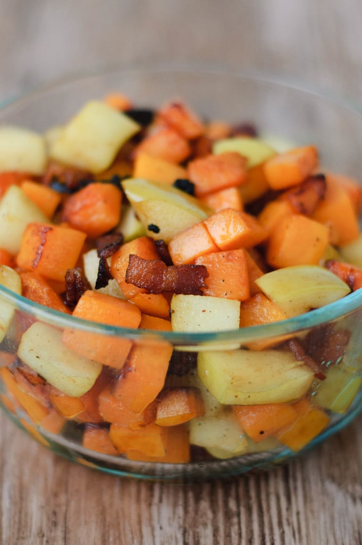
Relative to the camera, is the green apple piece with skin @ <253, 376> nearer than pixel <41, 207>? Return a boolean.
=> true
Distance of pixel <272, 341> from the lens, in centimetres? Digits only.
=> 26.3
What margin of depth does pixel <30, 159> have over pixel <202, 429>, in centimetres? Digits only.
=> 9.3
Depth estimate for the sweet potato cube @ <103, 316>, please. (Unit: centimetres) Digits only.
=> 28.1
